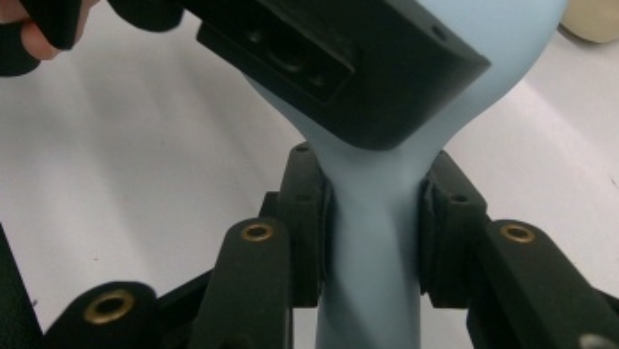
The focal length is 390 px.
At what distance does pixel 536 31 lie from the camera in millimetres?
66

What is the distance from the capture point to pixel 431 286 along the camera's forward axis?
8.1 centimetres

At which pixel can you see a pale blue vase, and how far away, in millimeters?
(375, 270), 86 millimeters

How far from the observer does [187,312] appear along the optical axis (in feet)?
0.227

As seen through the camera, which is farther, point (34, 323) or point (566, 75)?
point (566, 75)

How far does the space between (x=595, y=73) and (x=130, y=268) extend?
26.0cm

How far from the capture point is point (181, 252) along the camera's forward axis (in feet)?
0.532

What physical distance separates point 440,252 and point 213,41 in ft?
0.186

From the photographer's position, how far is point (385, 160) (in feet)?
0.264

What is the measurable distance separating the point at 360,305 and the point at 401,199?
2.6 centimetres

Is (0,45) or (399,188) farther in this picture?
(0,45)

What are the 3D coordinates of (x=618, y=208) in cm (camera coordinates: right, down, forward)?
(14.8, 1.6, 17.5)

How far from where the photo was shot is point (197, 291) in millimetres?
71

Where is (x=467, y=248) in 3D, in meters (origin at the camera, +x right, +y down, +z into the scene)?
(0.032, 0.015, 0.075)

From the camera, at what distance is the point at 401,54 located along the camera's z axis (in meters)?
0.044

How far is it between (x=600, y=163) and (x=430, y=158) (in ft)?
0.517

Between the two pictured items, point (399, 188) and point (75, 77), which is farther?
point (75, 77)

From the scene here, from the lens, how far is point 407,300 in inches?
3.45
